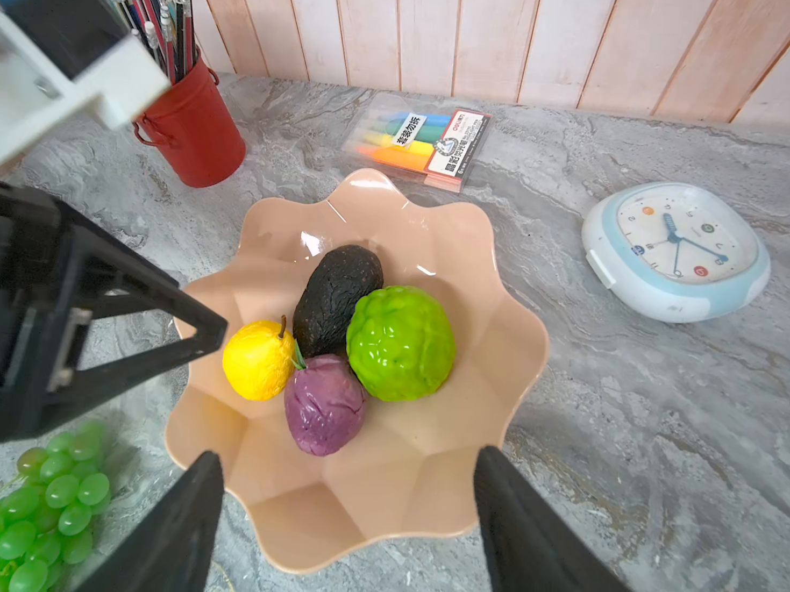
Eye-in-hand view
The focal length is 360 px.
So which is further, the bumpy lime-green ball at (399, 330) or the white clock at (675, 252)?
The white clock

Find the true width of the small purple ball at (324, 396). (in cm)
~5 centimetres

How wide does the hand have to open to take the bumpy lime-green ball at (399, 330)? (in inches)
~3 inches

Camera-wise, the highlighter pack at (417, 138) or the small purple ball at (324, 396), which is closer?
The small purple ball

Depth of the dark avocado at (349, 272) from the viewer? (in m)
~0.27 metres

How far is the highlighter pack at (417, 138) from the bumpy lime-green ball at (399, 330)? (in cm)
~24 centimetres

